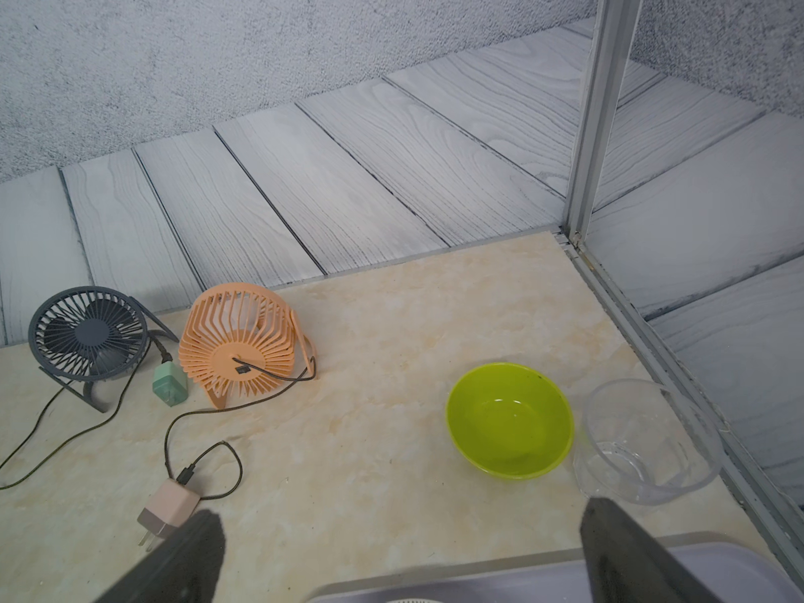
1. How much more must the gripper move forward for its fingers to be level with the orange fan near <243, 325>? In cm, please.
26.5 cm
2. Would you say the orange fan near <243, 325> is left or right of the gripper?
left
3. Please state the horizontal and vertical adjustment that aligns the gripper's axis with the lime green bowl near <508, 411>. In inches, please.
5.0 in right, 5.8 in down
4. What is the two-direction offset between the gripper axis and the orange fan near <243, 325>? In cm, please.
15.8 cm left, 8.0 cm down
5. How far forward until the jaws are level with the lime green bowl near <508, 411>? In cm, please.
21.7 cm
